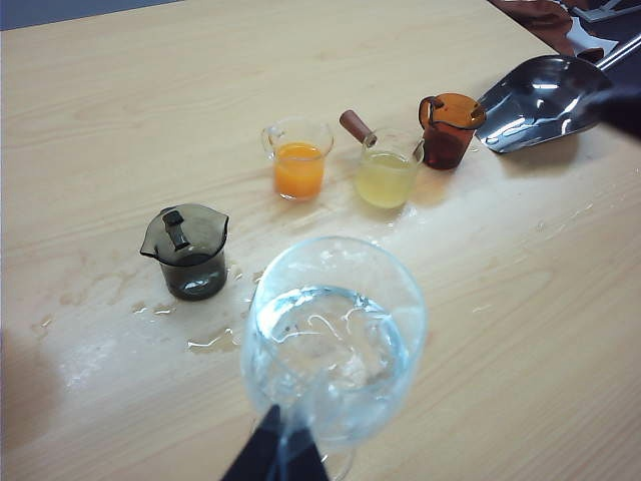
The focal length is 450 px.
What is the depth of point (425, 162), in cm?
50.6
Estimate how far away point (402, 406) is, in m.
0.349
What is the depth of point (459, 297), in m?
0.412
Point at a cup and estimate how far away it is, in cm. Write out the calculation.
Pixel: (186, 251)
Endpoints: (182, 298), (185, 204)
Size in the image = sqrt((185 - 182)^2 + (298 - 204)^2) = 94 px
Physical size ≈ 7.7 cm
Depth = focal length * physical size / size in the image = 450 * 7.7 / 94 = 36.9 cm
